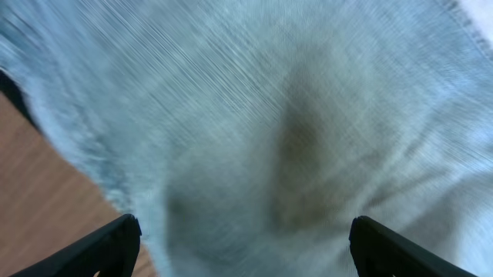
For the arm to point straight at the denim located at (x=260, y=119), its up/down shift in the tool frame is 21 mm up.
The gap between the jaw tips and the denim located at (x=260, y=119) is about 65 mm.
